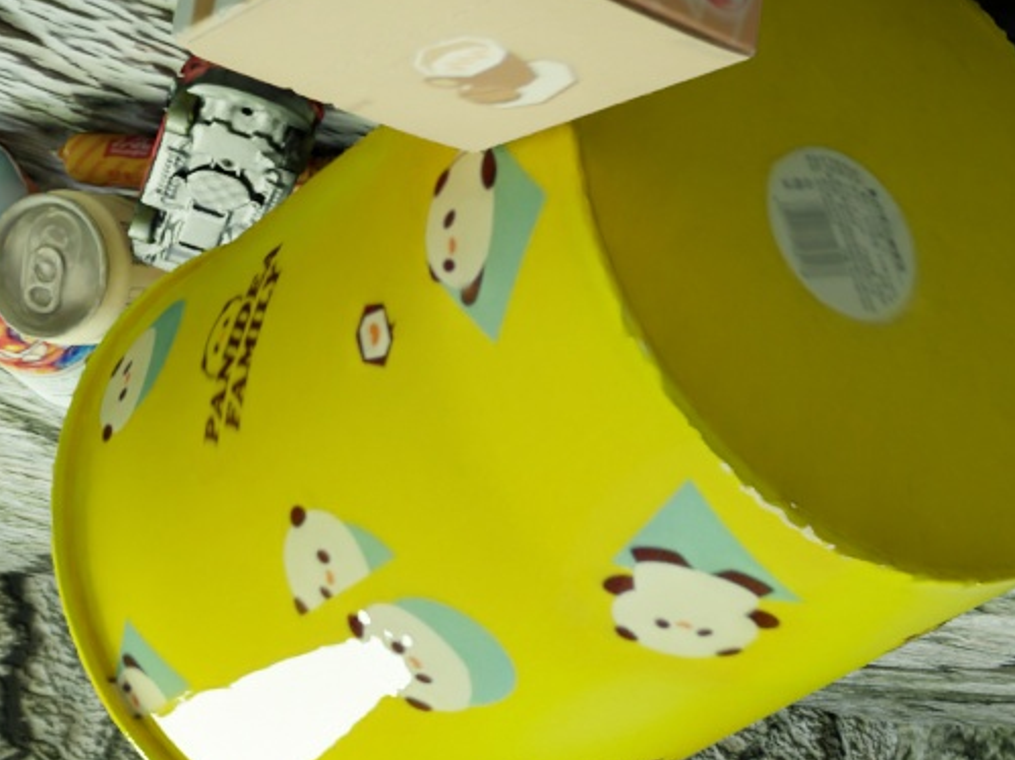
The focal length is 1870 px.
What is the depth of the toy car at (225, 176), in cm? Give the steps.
Opposite edges: (234, 71), (168, 269)
Physical size ≈ 7.3 cm
Apparent size = √((234 − 168)² + (269 − 71)²) = 209 px
Depth = focal length × physical size ÷ apparent size = 1870 × 7.3 ÷ 209 = 65.3 cm
